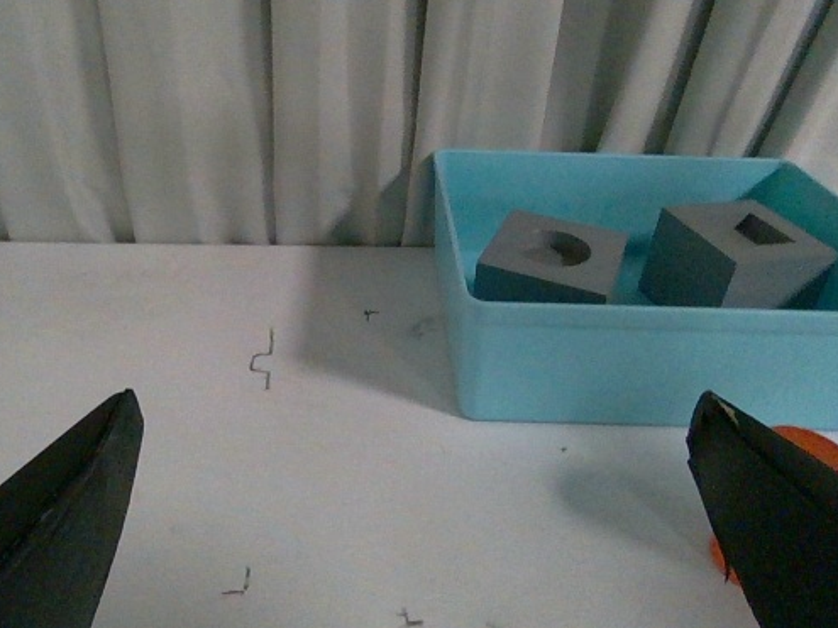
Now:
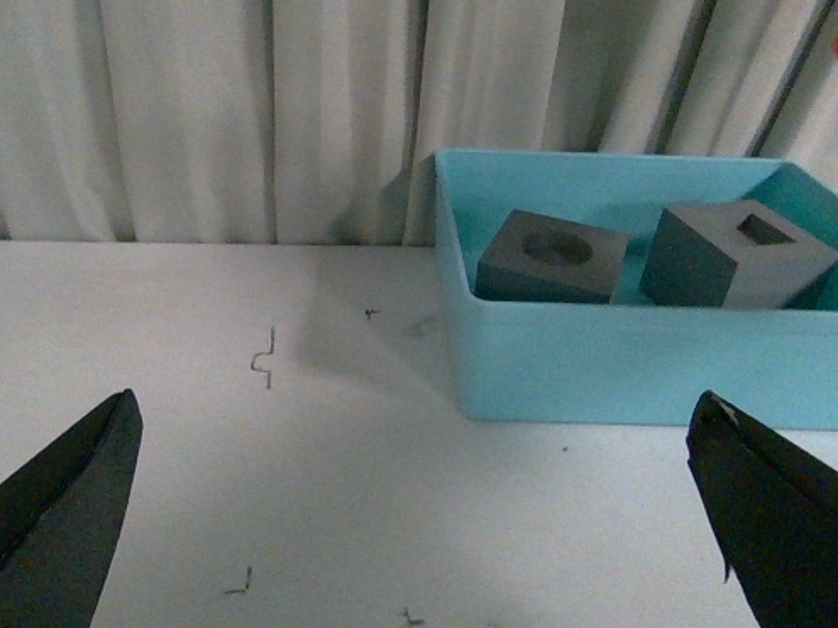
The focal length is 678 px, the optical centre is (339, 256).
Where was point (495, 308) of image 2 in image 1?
[493, 309]
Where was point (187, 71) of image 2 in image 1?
[185, 73]
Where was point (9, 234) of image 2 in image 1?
[8, 235]
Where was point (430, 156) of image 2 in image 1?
[429, 157]
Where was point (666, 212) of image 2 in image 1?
[664, 212]
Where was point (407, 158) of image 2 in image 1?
[405, 158]
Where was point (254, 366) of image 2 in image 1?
[253, 367]
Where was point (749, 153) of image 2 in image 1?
[747, 152]
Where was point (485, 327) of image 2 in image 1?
[483, 328]
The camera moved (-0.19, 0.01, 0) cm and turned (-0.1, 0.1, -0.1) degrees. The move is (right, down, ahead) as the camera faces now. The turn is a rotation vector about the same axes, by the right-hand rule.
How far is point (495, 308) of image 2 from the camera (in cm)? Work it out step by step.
Same point in image 1: (493, 309)
Lens distortion: small
Corrected for the turn = (493, 309) rotated by (0.1, -0.1, 0.1) degrees = (492, 308)
Disparity in x = 492 - 495 = -3 px, too small to triangulate
Depth ~ 40.3 cm
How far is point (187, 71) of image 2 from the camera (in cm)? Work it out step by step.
Same point in image 1: (185, 73)
Lens distortion: small
Corrected for the turn = (185, 73) rotated by (0.1, -0.1, 0.1) degrees = (184, 71)
Disparity in x = 184 - 187 = -3 px, too small to triangulate
Depth ~ 54.6 cm
